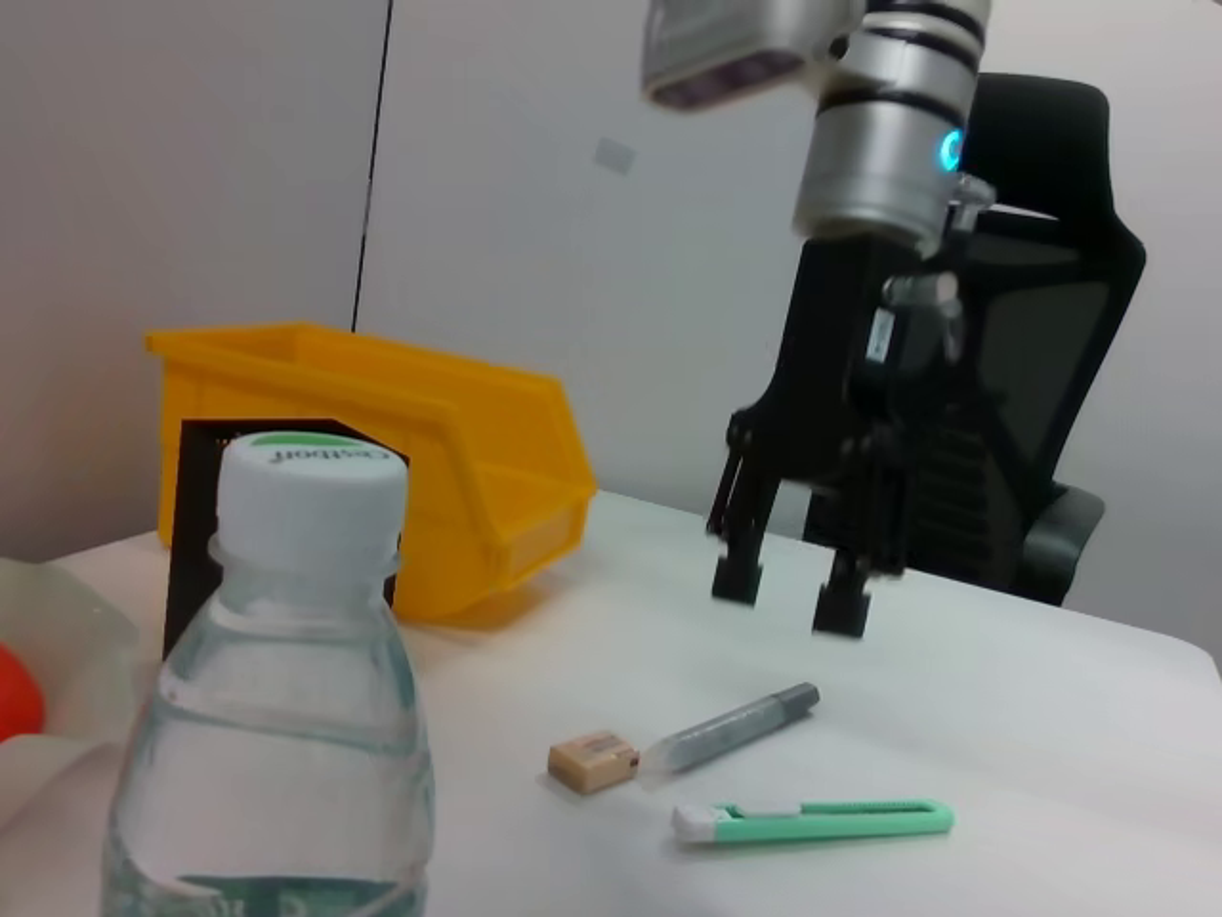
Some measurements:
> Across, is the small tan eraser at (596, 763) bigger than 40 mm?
No
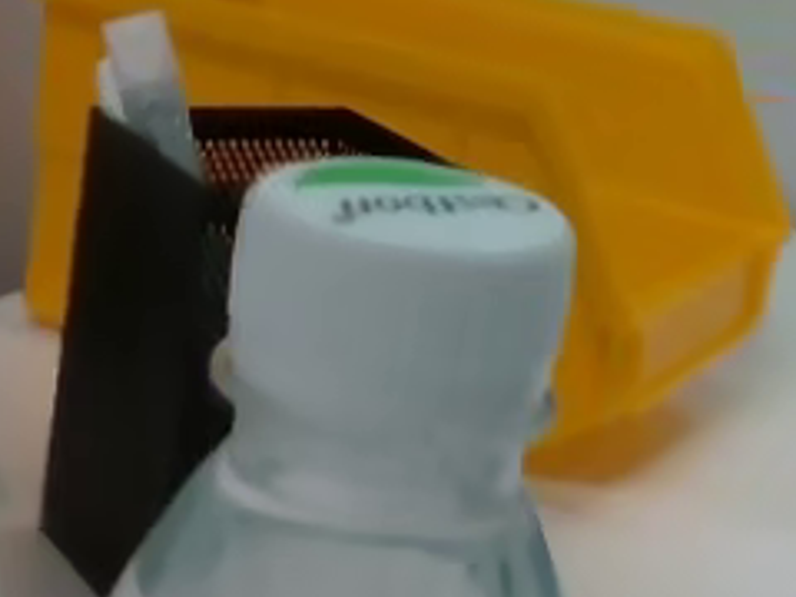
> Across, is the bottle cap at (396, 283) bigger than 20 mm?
Yes
